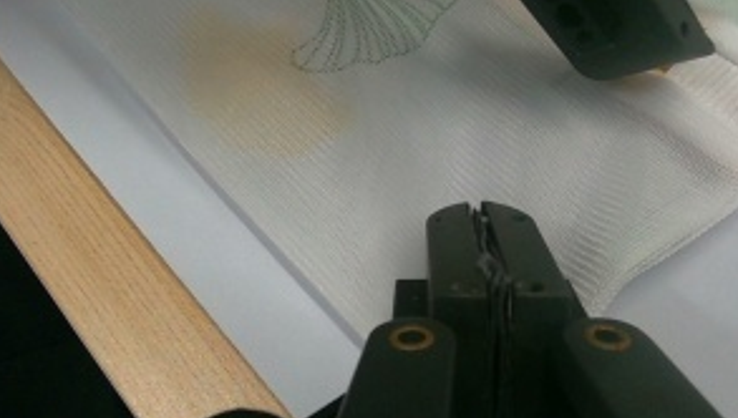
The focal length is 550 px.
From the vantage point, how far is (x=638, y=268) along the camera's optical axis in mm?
101

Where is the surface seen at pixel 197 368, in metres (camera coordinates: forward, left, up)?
(0.125, 0.037, -0.035)

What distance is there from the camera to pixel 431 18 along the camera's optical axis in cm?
13.1

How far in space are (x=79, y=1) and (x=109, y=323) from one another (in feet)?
0.29

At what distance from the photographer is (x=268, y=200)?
0.13 metres

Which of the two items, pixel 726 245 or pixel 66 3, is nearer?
pixel 726 245

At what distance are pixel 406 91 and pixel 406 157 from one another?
0.02m

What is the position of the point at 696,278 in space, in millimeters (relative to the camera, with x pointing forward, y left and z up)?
(100, -64, -13)

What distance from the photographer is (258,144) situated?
0.435 ft

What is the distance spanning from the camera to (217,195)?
0.13m

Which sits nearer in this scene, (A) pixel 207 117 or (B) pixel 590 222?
(B) pixel 590 222

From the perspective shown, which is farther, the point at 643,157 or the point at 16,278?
the point at 16,278

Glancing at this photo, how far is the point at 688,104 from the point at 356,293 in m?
0.08

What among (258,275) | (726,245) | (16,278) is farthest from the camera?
(16,278)

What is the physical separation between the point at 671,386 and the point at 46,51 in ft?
0.55

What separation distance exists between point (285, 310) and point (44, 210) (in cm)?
7.5

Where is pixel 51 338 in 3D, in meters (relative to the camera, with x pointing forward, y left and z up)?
(0.148, 0.080, -0.033)

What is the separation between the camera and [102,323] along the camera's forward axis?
5.34 inches

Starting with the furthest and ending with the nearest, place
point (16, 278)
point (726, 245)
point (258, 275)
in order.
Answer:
point (16, 278)
point (258, 275)
point (726, 245)

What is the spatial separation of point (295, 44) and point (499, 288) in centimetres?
9.2

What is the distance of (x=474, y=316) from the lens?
6.8cm

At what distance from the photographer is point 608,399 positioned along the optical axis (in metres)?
0.05

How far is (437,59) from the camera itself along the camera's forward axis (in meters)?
0.13
